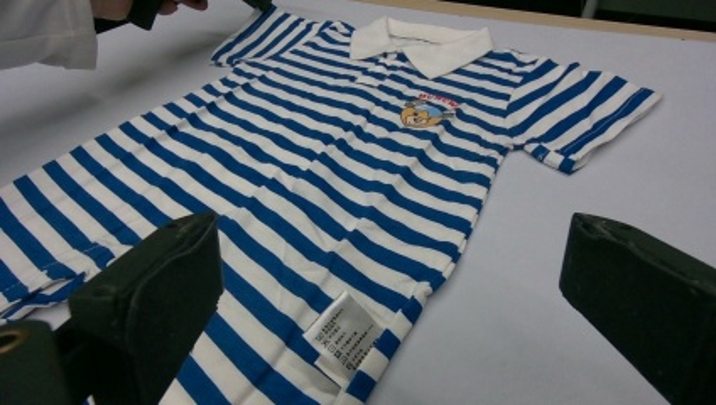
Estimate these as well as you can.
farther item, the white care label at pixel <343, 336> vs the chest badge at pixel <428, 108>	The chest badge.
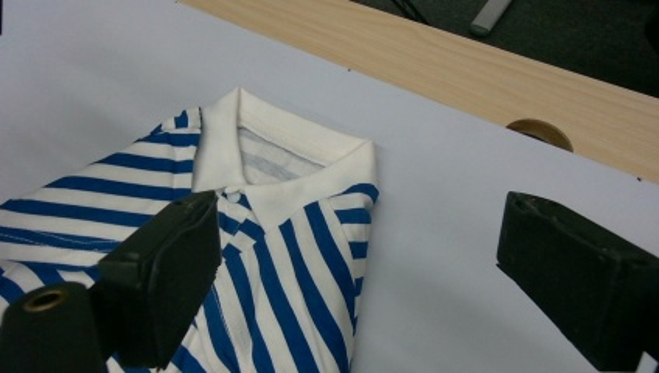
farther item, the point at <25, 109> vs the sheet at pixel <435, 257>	The point at <25, 109>.
